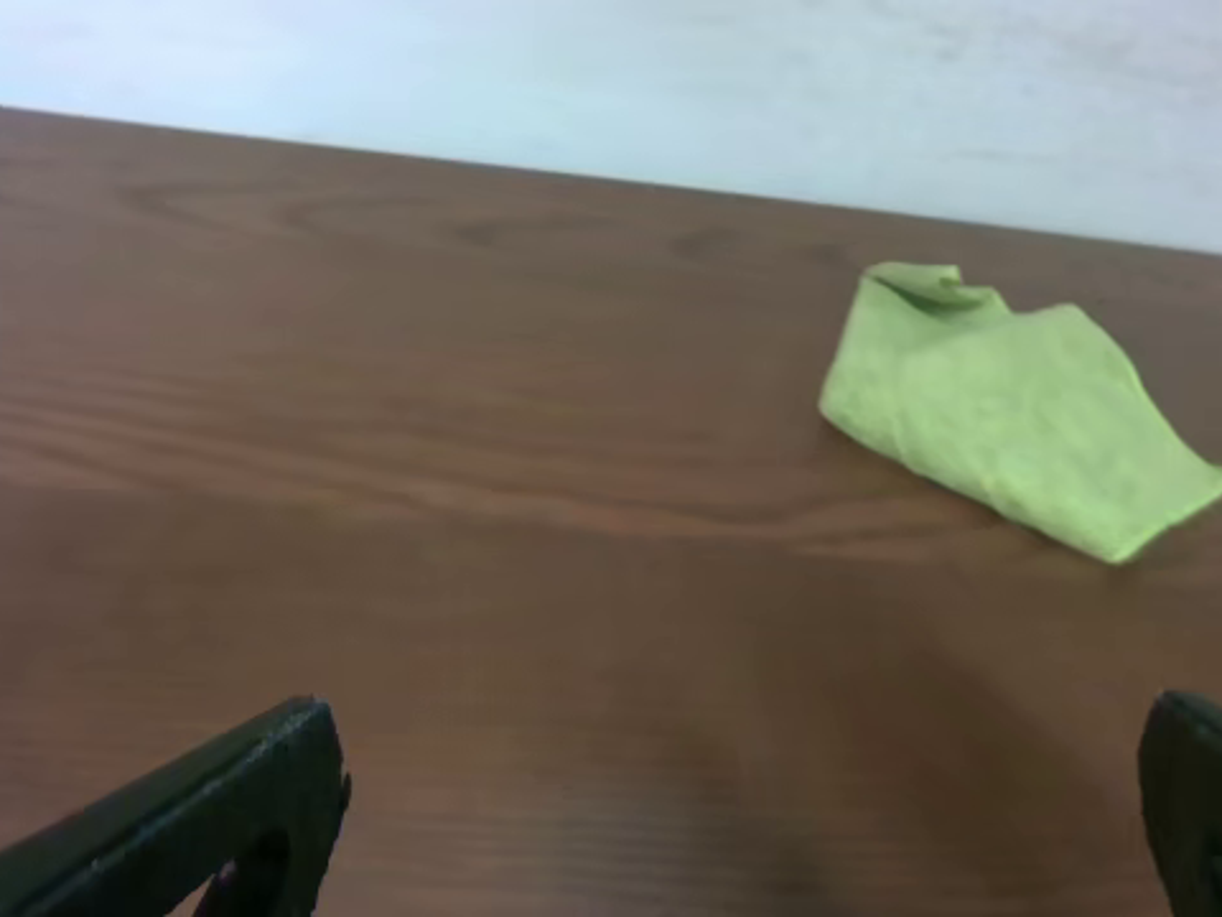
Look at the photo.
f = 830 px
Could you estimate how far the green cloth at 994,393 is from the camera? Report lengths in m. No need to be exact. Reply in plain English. The green cloth at 994,393 is at a depth of 0.40 m.
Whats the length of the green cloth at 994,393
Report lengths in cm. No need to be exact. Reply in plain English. At its longest, the green cloth at 994,393 measures roughly 21 cm.
